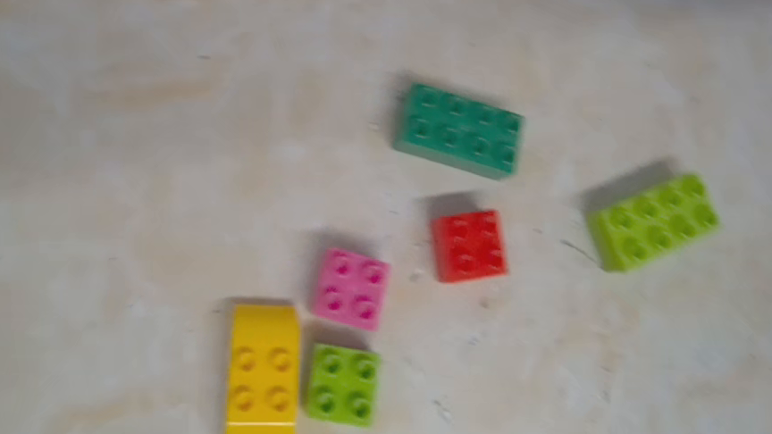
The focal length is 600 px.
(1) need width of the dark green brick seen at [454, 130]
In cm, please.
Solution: 3.3 centimeters
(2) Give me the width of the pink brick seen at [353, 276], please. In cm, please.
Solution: 3.2 centimeters
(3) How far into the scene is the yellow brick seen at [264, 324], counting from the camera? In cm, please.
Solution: 28.0 centimeters
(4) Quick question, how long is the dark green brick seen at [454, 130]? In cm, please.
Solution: 6.1 centimeters
